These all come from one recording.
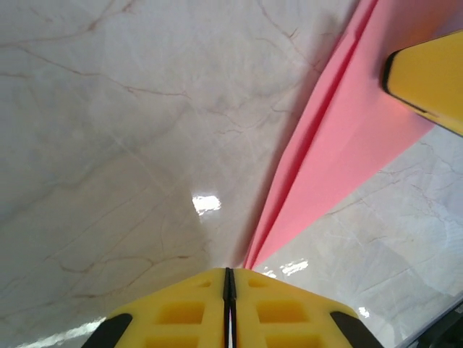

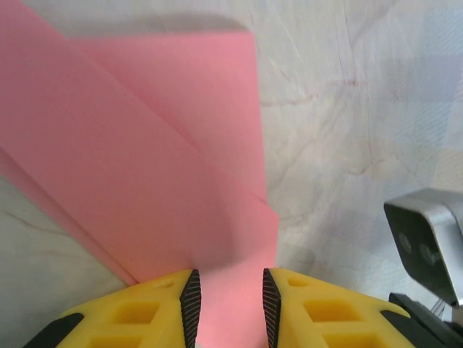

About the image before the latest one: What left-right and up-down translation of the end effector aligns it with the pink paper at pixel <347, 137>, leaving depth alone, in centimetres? Right 4.9 centimeters; up 3.5 centimeters.
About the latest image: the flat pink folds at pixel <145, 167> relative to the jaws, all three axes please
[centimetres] Left 2.2 centimeters; up 4.2 centimeters; back 0.0 centimeters.
